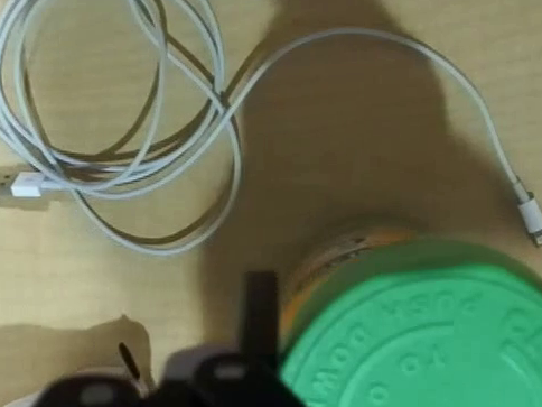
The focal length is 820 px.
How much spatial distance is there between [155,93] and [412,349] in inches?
10.71

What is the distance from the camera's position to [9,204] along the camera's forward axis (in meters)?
0.41

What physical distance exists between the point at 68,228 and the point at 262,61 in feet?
0.41

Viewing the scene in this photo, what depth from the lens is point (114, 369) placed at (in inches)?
15.91

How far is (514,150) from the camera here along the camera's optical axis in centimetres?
38.8

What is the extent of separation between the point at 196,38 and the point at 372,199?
0.372 ft

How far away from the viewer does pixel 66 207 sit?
407 millimetres

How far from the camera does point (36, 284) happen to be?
411 millimetres

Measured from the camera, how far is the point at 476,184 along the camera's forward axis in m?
0.39

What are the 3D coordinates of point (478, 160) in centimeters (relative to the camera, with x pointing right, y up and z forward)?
(9.9, 2.0, 38.9)

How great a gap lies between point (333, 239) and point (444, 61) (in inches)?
3.87

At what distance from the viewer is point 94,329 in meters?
0.41

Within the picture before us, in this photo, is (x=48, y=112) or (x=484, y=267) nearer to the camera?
(x=484, y=267)

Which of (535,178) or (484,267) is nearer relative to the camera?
(484,267)

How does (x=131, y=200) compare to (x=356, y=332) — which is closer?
(x=356, y=332)

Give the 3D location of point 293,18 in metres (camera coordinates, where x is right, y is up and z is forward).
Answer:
(0.011, 0.087, 0.391)

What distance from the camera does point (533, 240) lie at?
38.9cm

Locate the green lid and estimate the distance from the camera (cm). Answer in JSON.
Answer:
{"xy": [449, 394], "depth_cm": 15.3}
